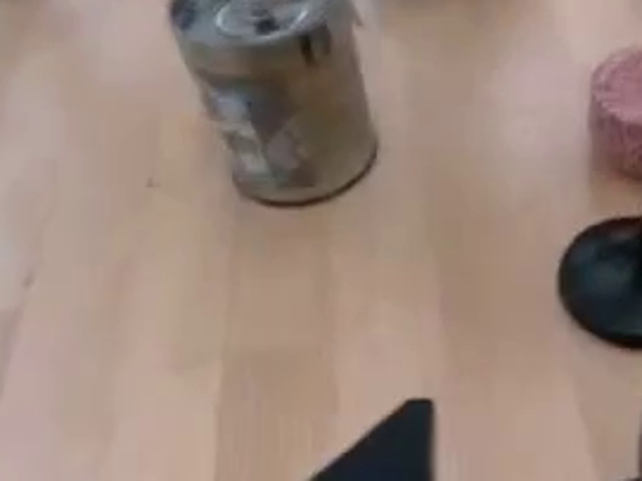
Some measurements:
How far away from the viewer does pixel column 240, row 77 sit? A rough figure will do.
13 in
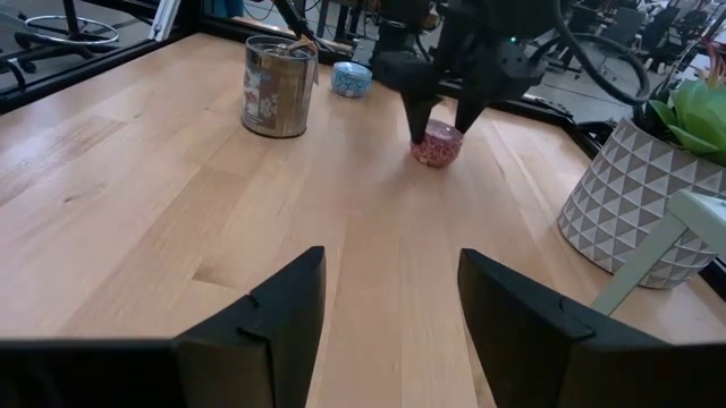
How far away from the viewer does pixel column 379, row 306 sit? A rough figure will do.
10 in
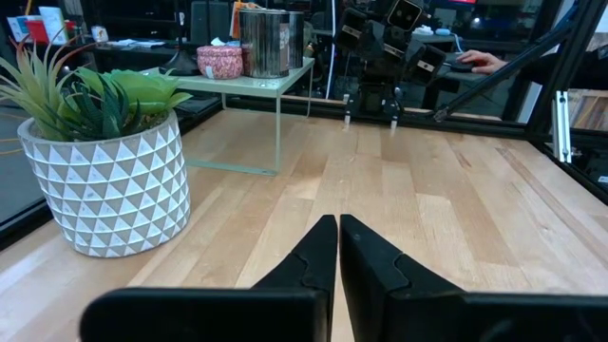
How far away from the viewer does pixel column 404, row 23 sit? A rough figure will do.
20 in
